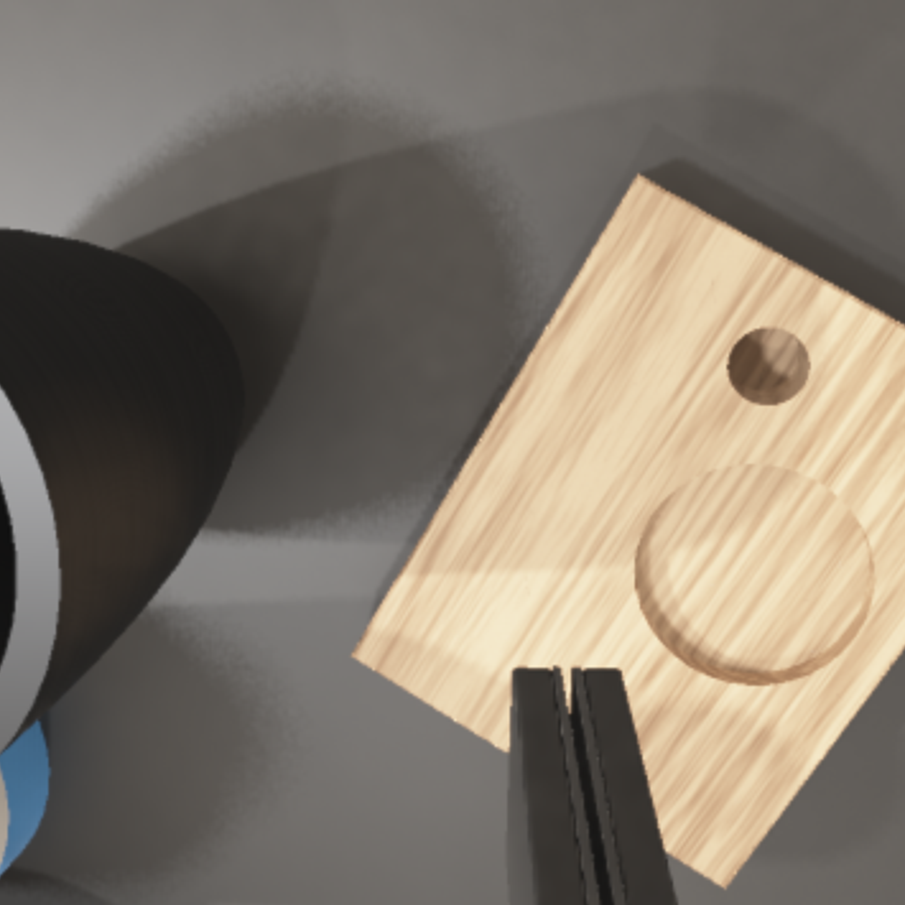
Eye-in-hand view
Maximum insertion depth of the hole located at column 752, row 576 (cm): 0.5 centimeters
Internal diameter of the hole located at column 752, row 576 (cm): 3.5 centimeters
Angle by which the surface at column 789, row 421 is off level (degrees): 0 degrees
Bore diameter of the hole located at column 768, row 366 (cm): 1.2 centimeters
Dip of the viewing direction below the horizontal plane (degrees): 74 degrees
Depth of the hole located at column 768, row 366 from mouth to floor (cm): 1.2 centimeters
